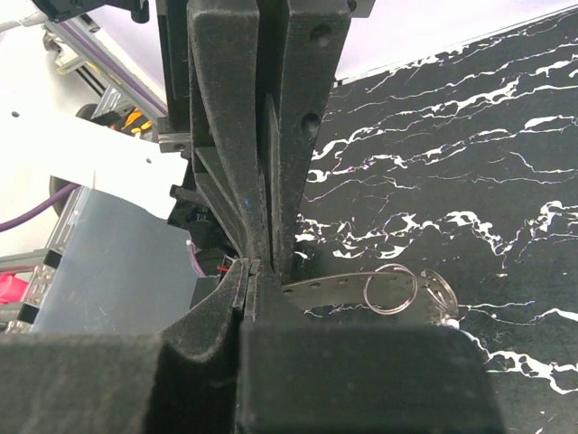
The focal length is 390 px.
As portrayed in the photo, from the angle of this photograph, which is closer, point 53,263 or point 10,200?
point 53,263

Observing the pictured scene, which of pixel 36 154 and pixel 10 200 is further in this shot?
pixel 10 200

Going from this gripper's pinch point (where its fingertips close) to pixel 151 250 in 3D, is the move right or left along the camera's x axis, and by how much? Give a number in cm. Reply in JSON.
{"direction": "left", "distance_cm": 20.2}

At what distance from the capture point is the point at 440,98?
1.558ft

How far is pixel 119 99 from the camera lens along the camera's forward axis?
0.908m

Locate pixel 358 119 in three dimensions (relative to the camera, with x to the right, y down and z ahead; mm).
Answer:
(92, -129, 525)

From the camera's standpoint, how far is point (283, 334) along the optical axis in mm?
34

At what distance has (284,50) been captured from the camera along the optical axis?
13.2cm

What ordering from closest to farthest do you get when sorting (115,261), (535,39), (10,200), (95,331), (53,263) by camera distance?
(535,39)
(95,331)
(115,261)
(53,263)
(10,200)

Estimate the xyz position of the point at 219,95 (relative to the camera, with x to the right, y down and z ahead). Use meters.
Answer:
(-0.024, -0.042, 0.135)

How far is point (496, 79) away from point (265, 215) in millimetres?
407

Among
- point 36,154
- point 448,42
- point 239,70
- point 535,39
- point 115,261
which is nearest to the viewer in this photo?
point 239,70

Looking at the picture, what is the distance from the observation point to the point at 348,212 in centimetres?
45.7

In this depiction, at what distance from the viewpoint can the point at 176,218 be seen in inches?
15.71

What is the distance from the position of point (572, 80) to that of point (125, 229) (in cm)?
65.2

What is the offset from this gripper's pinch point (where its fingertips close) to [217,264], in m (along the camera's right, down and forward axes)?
(-0.080, 0.043, 0.364)

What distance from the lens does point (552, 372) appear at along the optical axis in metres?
0.294

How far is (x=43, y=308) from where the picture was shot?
68.0cm

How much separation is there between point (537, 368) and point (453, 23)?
430 mm

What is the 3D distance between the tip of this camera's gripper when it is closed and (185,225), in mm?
276

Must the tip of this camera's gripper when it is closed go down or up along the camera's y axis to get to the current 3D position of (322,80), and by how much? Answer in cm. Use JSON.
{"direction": "up", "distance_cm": 6.9}

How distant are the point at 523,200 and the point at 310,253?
0.218 meters

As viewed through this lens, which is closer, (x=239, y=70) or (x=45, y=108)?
(x=239, y=70)

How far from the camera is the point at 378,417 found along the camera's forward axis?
1.15 inches

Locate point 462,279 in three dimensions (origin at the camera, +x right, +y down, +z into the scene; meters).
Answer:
(0.156, 0.057, 0.359)

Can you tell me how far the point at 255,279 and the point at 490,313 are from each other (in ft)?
0.943

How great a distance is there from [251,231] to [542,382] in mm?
270
